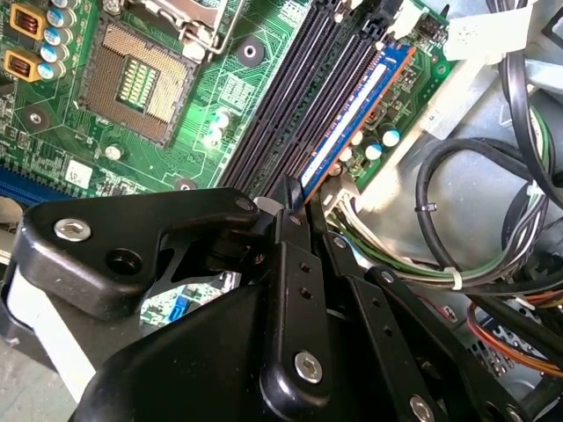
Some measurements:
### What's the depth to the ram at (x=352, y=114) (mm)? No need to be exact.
In this image, the depth of the ram at (x=352, y=114) is roughly 144 mm.

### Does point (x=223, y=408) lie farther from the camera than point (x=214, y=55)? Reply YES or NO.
NO

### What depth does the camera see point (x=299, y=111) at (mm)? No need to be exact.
The estimated depth of point (x=299, y=111) from the camera is 159 mm.

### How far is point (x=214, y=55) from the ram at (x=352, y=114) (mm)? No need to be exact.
A straight line from point (x=214, y=55) to the ram at (x=352, y=114) would be 64 mm long.

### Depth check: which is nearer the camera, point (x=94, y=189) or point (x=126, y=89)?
Between point (x=126, y=89) and point (x=94, y=189), the nearer to the camera turns out to be point (x=126, y=89).

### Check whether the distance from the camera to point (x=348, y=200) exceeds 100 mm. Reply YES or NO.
YES

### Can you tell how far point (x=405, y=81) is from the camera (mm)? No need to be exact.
By my estimate, point (x=405, y=81) is 154 mm from the camera.

